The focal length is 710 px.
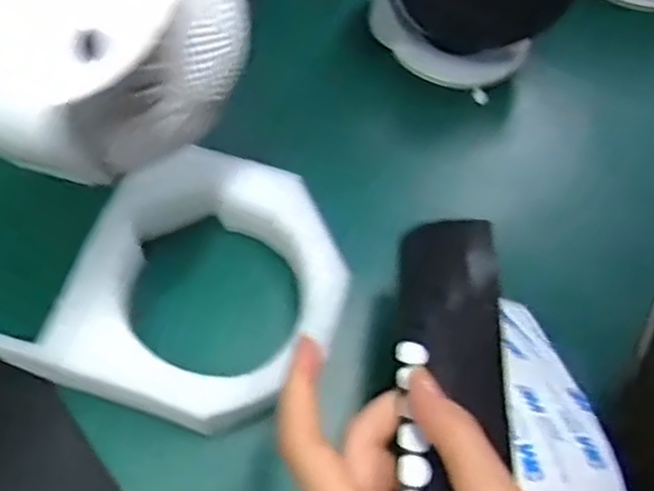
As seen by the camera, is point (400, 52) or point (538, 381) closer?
point (538, 381)

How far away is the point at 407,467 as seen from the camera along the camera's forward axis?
0.246 metres

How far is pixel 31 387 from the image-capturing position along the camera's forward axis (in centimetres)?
31.9

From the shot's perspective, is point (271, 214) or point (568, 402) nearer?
point (568, 402)

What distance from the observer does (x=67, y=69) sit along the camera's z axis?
0.579ft

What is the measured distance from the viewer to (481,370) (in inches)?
10.84

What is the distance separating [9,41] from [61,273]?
0.202 metres

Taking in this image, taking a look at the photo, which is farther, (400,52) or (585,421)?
(400,52)

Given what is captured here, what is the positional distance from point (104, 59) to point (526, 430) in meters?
0.194

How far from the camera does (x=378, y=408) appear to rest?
25.7cm

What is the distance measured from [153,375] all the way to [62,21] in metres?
0.163

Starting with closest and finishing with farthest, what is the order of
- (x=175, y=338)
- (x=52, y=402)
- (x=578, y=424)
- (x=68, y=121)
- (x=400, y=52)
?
(x=68, y=121), (x=578, y=424), (x=52, y=402), (x=175, y=338), (x=400, y=52)

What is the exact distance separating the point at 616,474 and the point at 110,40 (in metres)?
0.227

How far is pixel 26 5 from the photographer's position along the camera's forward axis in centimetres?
17.9

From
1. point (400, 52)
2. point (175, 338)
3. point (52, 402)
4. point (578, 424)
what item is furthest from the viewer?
point (400, 52)

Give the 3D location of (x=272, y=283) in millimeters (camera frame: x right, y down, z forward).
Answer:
(-28, 19, 364)

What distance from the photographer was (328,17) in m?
0.431

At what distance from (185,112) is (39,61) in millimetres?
55

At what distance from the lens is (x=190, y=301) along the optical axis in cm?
36.3

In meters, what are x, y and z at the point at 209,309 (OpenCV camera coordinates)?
(-0.060, 0.032, 0.363)

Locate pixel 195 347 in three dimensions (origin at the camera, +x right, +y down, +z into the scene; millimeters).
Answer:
(-67, 51, 357)

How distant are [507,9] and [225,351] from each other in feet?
0.739

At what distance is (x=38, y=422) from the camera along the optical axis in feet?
1.024
